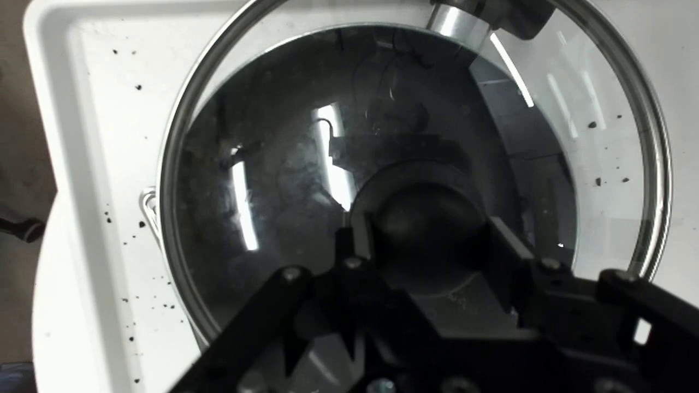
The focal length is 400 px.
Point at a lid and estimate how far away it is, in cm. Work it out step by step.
Pixel: (360, 100)
Edge pixels: (161, 172), (668, 158)
Span in the image = sqrt((668 - 161)**2 + (172 - 158)**2) = 507 px
Physical span ~ 24.9 cm
Depth = focal length * physical span / span in the image = 400 * 24.9 / 507 = 19.6 cm
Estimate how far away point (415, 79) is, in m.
0.199
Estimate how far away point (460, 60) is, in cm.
19.7
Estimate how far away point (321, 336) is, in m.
0.119
